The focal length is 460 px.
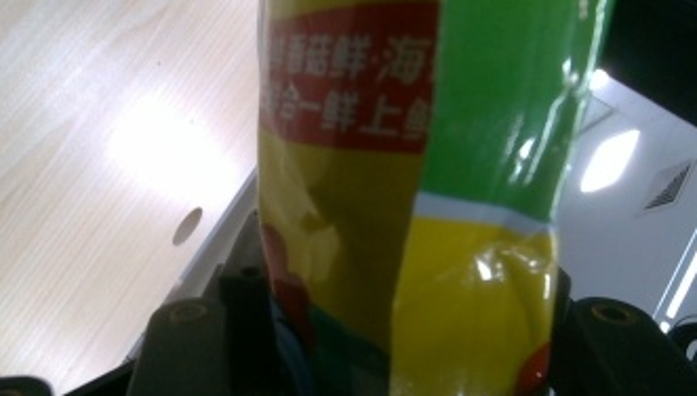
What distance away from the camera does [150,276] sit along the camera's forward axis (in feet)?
1.624

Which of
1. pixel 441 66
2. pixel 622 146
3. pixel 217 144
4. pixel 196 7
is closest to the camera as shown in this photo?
pixel 441 66

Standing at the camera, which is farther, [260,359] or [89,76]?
[89,76]

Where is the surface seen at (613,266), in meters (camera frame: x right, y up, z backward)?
(1.145, -0.297, -2.012)

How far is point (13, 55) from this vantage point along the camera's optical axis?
0.196 meters

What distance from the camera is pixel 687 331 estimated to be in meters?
1.283

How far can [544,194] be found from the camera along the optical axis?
0.201ft

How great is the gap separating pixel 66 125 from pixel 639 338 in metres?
0.276

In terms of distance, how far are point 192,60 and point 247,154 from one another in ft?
0.770

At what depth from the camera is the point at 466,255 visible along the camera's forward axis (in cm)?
6.0

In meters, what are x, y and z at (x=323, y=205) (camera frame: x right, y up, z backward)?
(-0.003, -0.001, -0.061)

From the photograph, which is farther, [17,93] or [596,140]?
[596,140]

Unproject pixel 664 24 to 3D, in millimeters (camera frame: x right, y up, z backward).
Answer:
(744, 410, -1112)

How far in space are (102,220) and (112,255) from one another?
6.2 centimetres

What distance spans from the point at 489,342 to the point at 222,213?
619 millimetres

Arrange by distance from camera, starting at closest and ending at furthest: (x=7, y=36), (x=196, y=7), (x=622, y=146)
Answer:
(x=7, y=36) → (x=196, y=7) → (x=622, y=146)

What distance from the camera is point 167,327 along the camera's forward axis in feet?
0.220

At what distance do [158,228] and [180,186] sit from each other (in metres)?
0.049

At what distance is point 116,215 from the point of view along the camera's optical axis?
354 mm

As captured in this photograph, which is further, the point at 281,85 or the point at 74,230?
the point at 74,230

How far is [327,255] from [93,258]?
0.362 m

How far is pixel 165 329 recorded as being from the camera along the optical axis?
0.217ft

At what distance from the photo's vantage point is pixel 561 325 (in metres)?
0.073
